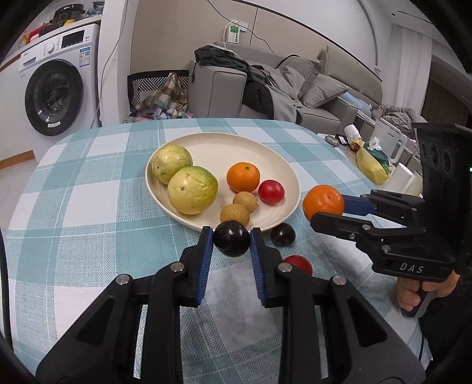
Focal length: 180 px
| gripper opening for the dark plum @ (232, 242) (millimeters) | 26 |
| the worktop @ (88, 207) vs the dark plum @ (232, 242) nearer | dark plum |
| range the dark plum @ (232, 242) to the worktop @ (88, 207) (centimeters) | 18.0 |
